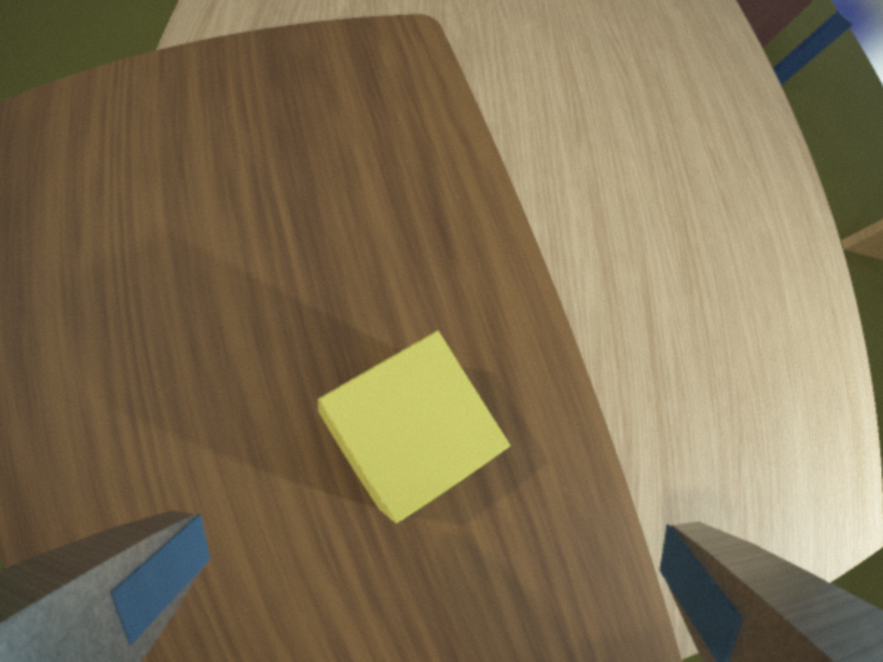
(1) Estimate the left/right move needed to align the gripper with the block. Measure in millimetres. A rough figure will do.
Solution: Left 13 mm
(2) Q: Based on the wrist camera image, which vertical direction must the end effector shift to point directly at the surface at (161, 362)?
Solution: Up
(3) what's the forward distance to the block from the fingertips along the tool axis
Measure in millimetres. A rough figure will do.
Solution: Roughly 89 mm
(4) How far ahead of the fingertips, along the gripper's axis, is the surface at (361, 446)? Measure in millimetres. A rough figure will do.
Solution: Roughly 81 mm
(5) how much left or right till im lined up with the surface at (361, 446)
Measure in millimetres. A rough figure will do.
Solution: Left 31 mm
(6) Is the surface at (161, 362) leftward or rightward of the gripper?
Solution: Left
